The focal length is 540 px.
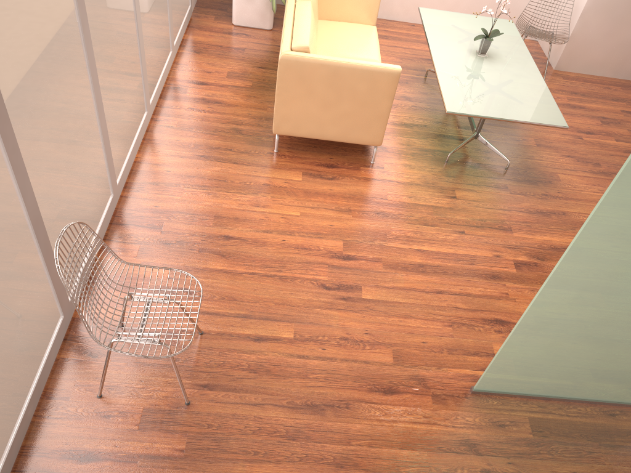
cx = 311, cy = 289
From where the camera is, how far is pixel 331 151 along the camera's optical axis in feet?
14.5

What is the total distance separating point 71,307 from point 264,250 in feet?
4.01

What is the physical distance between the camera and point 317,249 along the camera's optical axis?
366 centimetres

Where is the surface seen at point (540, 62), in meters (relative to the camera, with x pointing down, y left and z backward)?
(-2.52, -2.55, -6.05)

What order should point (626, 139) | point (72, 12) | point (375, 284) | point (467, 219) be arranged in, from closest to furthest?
point (72, 12), point (375, 284), point (467, 219), point (626, 139)

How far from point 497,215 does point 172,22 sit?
327 cm

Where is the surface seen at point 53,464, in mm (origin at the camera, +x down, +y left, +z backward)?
(811, 1191, -2512)

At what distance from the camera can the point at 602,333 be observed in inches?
104

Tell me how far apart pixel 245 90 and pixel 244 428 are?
328 centimetres

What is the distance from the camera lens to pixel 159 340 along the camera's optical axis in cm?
256

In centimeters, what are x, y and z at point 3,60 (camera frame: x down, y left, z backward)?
(-86, 116, -205)

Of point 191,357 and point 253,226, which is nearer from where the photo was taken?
point 191,357

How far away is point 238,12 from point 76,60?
3.33m

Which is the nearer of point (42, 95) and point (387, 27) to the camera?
point (42, 95)

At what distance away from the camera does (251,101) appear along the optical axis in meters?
4.76

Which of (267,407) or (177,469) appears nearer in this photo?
(177,469)

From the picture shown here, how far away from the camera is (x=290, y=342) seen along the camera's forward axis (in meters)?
3.13

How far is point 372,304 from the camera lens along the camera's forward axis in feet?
11.2

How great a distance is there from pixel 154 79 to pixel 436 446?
11.6ft

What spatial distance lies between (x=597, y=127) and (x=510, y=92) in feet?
4.99

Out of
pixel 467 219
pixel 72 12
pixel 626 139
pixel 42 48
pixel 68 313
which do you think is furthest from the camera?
pixel 626 139

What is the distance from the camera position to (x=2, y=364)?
7.49ft

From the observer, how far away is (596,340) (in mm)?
2676
